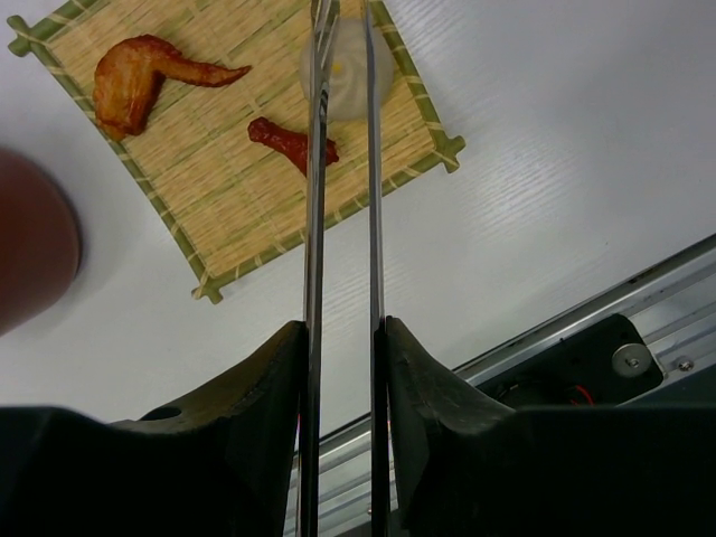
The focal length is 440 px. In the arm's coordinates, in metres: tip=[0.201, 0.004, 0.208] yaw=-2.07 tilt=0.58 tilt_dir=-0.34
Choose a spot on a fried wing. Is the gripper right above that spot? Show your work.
Fried wing: at (130, 73)
Where the gripper would land: (380, 223)
Gap right in the image ≈ -0.158 m
Gap up in the image ≈ 0.102 m
Image right, in the arm's axes = (cos(yaw), sin(yaw)) = (cos(-2.07), sin(-2.07)) = (-0.479, -0.878)
Image up, in the arm's axes = (-sin(yaw), cos(yaw)) = (0.878, -0.479)
Move = gap right × image right + gap up × image up = -0.158 × (-0.479, -0.878) + 0.102 × (0.878, -0.479) = (0.165, 0.090) m
New position = tip + move = (0.201, 0.004) + (0.165, 0.090) = (0.366, 0.094) m
Length of the move = √(0.165² + 0.090²) = 0.188 m
Lined up (within 0.02 m)? 0.188 ≥ 0.02, so no
